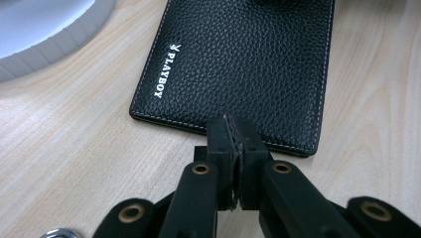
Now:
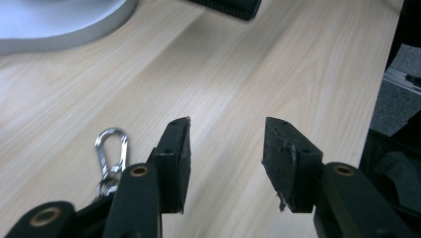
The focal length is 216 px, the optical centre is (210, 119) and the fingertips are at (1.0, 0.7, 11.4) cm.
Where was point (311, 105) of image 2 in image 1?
[391, 163]
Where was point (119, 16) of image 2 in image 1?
[87, 25]
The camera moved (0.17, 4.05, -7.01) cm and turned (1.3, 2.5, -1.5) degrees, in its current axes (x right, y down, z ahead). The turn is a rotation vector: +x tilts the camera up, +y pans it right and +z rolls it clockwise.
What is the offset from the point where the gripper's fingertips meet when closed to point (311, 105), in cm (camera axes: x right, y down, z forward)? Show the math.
In image 1: (391, 163)
Lens distortion: small
Without the rotation = (391, 163) rotated by (-1.3, -2.5, 1.5) degrees = (375, 171)
Parallax in y = 171 - 105 = 66 px
Pixels from centre = 171 - 119 = 52 px
Depth = (focal length · move down - pixels from centre · move ahead) / parallax = (216 · 4.05 - 52 · (-7.01)) / 66 = (874.8 - (-364.52)) / 66 = 1239.32 / 66 = 18.8 cm
Right of the camera = (x - centre x) · depth / focal length = (311 - 210) · 18.8 / 216 = 8.8 cm
Down from the camera = (y - centre y) · depth / focal length = (105 - 119) · 18.8 / 216 = -1.2 cm
Offset = (right, down, depth) - fingertips = (8.8, -1.2, 18.8) - (1.0, 0.7, 11.4) = (7.8, -1.9, 7.4) cm
Would closing now pinch that exact spot? no
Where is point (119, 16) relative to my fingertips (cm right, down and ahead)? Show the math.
In image 1: (87, 25)
Lens distortion: small
Without the rotation = (87, 25) rotated by (-1.3, -2.5, 1.5) degrees = (78, 25)
Parallax in x = 78 - 119 = -41 px
Pixels from centre = 78 - 210 = -132 px
Depth = (focal length · move right - pixels from centre · move ahead) / parallax = (216 · 0.17 - (-132) · (-7.01)) / (-41) = (36.72 - 925.32) / (-41) = -888.6 / (-41) = 21.7 cm
Right of the camera = (x - centre x) · depth / focal length = (119 - 210) · 21.7 / 216 = -9.1 cm
Down from the camera = (y - centre y) · depth / focal length = (16 - 119) · 21.7 / 216 = -10.3 cm
Offset = (right, down, depth) - fingertips = (-9.1, -10.3, 21.7) - (1.0, 0.7, 11.4) = (-10.1, -11.0, 10.3) cm
Would closing now pinch that exact spot? no
